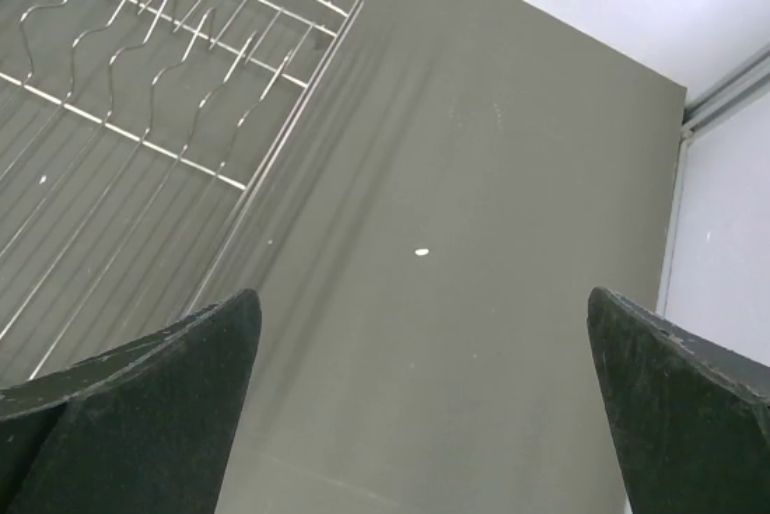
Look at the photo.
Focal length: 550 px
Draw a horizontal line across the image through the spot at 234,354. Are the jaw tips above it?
yes
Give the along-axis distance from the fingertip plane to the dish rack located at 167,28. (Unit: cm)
35.3
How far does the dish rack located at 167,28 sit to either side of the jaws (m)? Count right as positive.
-0.228
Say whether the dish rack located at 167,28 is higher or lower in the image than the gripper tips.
higher
